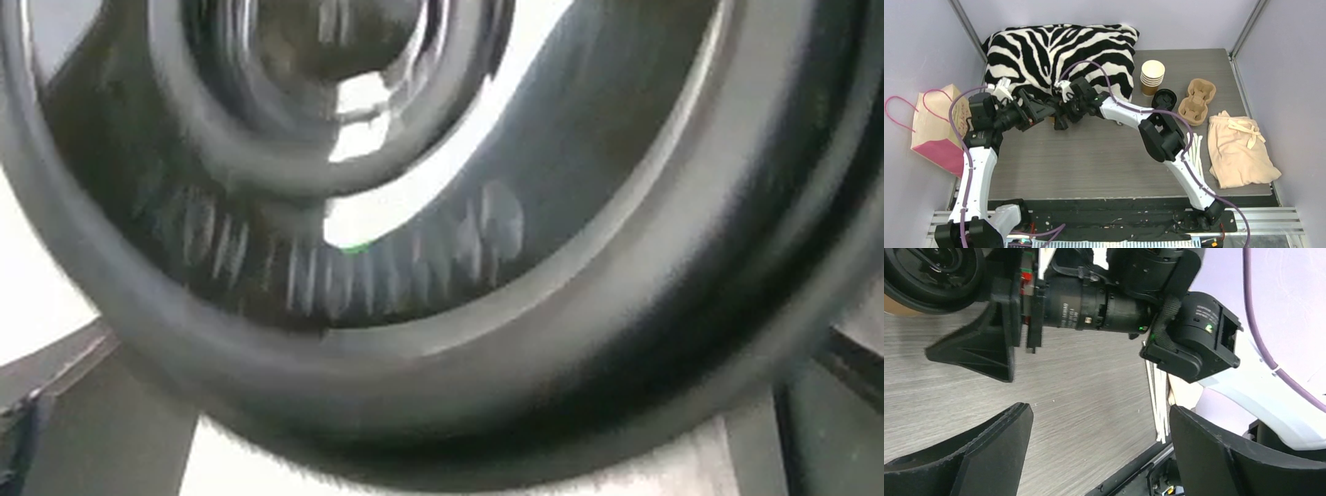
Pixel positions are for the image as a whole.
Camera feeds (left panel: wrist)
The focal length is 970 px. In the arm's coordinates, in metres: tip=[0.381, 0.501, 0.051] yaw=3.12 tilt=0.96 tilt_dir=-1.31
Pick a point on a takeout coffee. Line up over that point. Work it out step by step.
Takeout coffee: at (477, 27)
Spot straight below the gripper: (511, 303)
Offset right in the picture ≈ 0.032 m (measured in the arm's xy plane; from this camera angle, the point appears left of the landing spot)
Offset up in the picture ≈ 0.028 m
Picture right, in the arm's axes = (cos(yaw), sin(yaw)) = (cos(3.12), sin(3.12)) = (-1.000, 0.022)
Picture up, in the arm's axes = (-sin(yaw), cos(yaw)) = (-0.022, -1.000)
Move = offset right × picture right + offset up × picture up = 0.032 × (-1.000, 0.022) + 0.028 × (-0.022, -1.000) = (-0.033, -0.027) m
Goal = tip + move = (0.381, 0.501) + (-0.033, -0.027) = (0.348, 0.474) m
Distance to move = √((-0.033)² + (-0.027)²) = 0.043 m
Lined up before the move (within 0.02 m)? 0.043 ≥ 0.02, so no
